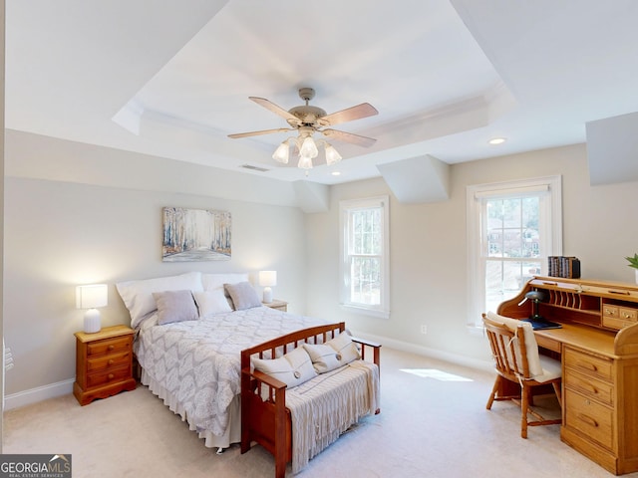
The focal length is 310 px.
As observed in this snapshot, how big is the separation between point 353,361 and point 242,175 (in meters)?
2.96

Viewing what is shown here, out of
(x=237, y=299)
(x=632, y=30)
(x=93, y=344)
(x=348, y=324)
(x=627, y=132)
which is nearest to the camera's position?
(x=632, y=30)

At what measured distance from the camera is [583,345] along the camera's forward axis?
2.30 metres

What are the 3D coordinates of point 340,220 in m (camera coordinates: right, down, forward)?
(0.35, -0.30, 5.18)

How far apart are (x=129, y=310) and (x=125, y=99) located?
7.94ft

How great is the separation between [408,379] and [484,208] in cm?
218

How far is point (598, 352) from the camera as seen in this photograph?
2.15m

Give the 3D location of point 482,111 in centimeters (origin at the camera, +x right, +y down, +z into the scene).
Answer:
(137, -107, 263)

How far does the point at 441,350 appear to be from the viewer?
405 centimetres

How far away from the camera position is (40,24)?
4.53 ft

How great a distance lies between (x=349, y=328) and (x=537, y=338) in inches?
113

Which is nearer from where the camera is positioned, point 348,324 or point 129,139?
point 129,139

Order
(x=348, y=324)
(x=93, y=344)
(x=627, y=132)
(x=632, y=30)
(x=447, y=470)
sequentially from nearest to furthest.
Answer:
(x=632, y=30) < (x=447, y=470) < (x=627, y=132) < (x=93, y=344) < (x=348, y=324)

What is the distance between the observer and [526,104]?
7.30ft

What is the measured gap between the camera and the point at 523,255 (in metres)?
3.49

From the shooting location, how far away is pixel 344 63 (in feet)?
6.87

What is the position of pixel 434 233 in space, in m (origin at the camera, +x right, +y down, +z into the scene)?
(1.51, -0.07, 4.13)

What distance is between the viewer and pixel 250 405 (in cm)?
227

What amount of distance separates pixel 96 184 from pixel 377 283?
3.83 meters

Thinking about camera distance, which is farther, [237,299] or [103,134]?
[237,299]

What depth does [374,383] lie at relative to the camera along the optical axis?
8.79 ft

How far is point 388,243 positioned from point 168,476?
355 cm

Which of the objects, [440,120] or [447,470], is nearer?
[447,470]
